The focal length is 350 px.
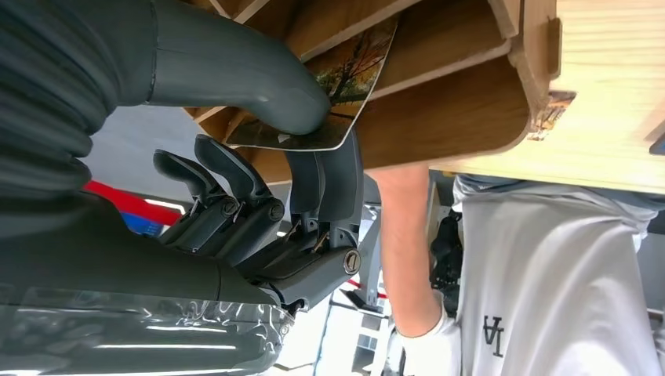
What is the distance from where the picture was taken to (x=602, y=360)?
447mm

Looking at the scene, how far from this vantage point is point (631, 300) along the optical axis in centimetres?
46.3
